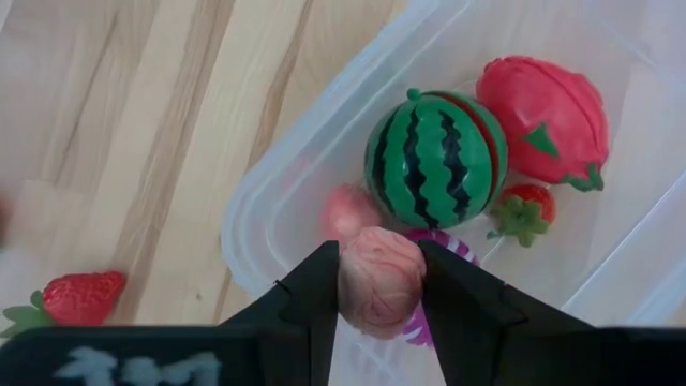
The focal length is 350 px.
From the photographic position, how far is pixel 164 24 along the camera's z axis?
0.212 metres

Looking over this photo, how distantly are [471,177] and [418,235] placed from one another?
0.120 ft

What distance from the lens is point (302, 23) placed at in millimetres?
208

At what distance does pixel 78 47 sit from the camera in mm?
214

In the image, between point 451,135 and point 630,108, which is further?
point 630,108

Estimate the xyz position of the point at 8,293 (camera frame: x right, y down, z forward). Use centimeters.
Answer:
(-19.8, 5.8, 20.3)

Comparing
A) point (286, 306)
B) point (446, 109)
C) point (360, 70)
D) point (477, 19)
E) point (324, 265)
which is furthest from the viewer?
point (477, 19)

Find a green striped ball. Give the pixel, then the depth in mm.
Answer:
(433, 159), 134 mm

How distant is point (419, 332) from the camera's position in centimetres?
15.1

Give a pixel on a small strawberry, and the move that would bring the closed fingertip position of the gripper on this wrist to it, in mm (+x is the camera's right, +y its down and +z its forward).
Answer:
(524,209), offset (78, -11, 60)

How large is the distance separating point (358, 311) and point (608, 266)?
16.9 centimetres

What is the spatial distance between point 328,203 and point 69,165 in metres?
0.164

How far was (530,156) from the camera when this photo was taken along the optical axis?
15.6cm

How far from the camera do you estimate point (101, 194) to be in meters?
0.205

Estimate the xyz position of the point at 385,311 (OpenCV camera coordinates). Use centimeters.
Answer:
(1.1, 3.0, 8.9)

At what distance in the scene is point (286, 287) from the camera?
0.235ft

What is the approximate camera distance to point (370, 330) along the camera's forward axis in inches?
3.63

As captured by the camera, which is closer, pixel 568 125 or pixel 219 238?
pixel 568 125
